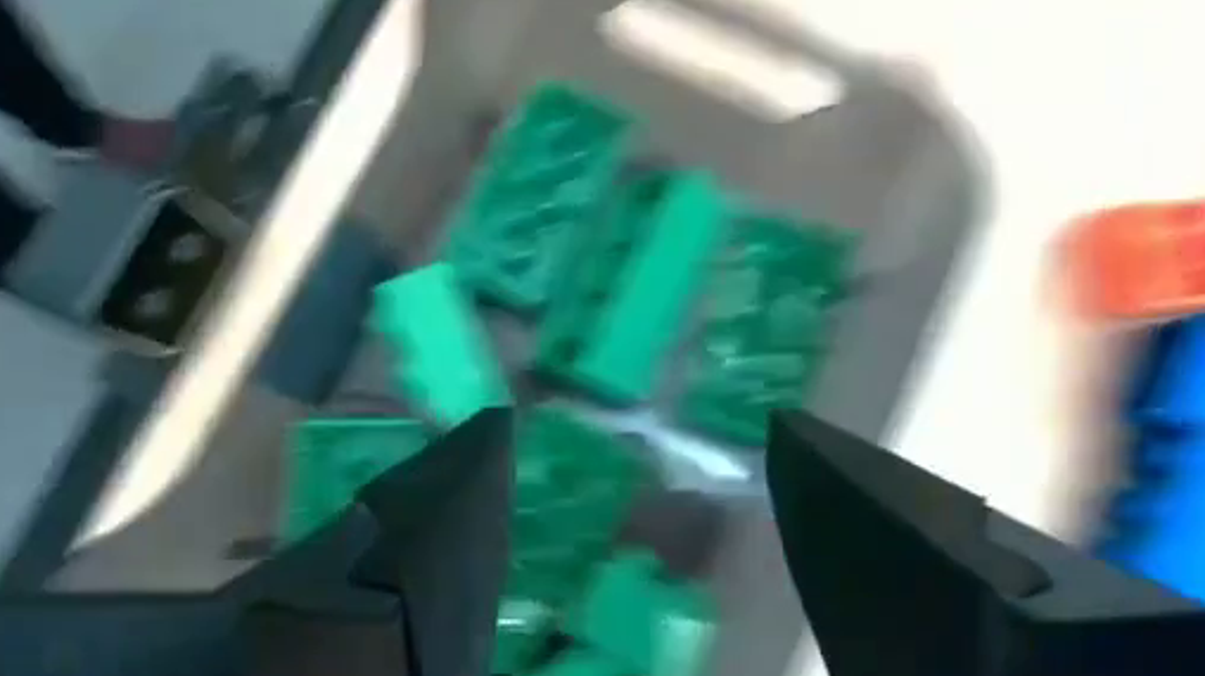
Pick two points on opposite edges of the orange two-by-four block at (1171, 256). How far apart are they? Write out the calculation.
Real span: about 3.3 cm
Opposite edges: (1163, 204), (1181, 312)
Span in pixels = sqrt((1181 - 1163)^2 + (312 - 204)^2) = 109 px
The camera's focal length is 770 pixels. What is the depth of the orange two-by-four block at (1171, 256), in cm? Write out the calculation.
Distance = focal length * real span / span in pixels = 770 * 3.3 / 109 = 23.3 cm
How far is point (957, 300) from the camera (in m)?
0.235
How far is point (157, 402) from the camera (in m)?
0.229
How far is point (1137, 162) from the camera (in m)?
0.244
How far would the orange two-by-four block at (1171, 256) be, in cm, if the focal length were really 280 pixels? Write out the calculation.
Distance = focal length * real span / span in pixels = 280 * 3.3 / 109 = 8.5 cm
